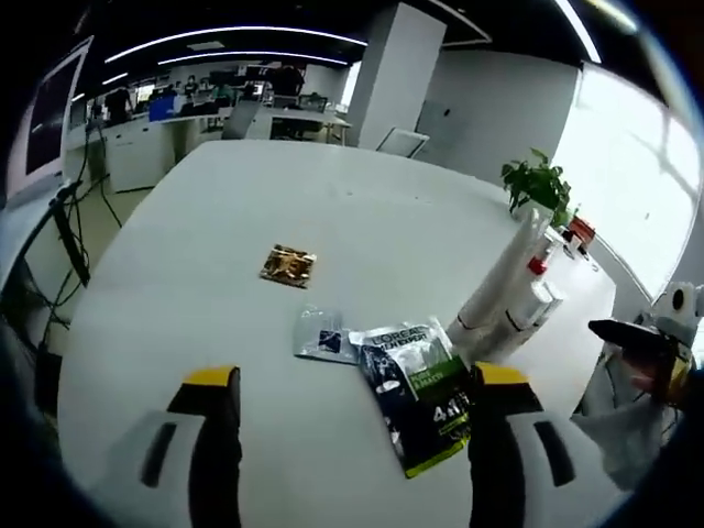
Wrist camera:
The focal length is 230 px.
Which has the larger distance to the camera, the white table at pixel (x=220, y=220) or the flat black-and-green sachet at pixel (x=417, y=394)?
the white table
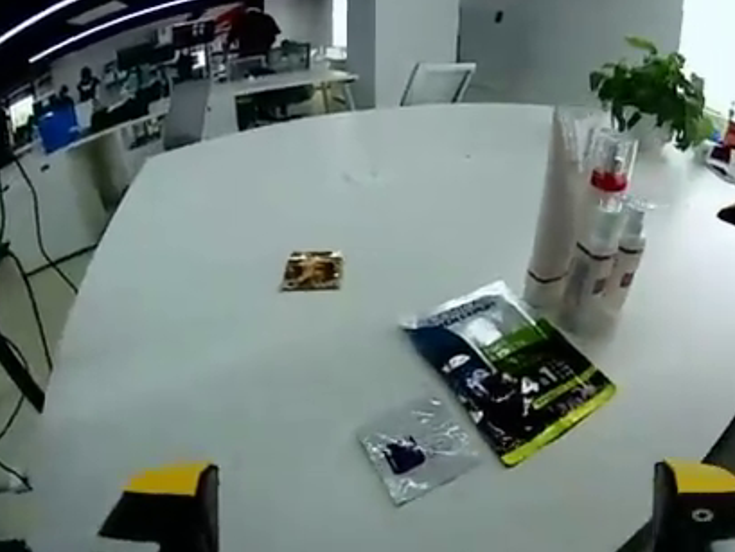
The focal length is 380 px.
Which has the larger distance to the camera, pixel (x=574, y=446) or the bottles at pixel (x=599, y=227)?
the bottles at pixel (x=599, y=227)
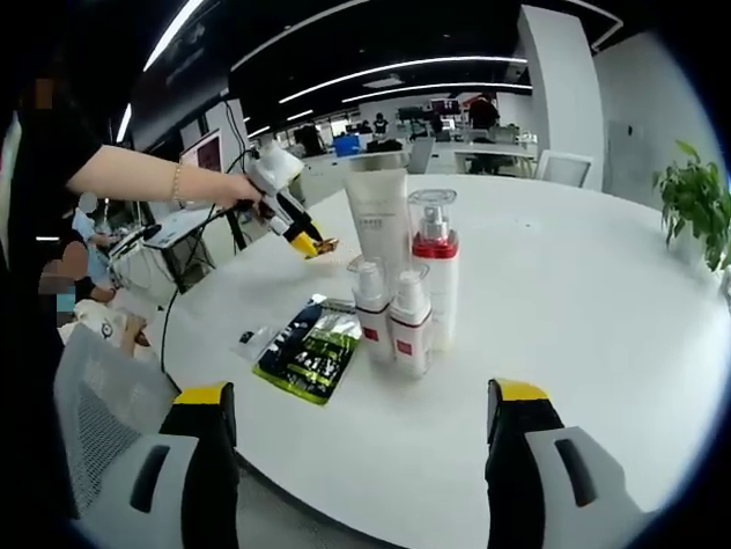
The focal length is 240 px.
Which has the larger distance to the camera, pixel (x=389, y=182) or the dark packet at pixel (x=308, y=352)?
the dark packet at pixel (x=308, y=352)
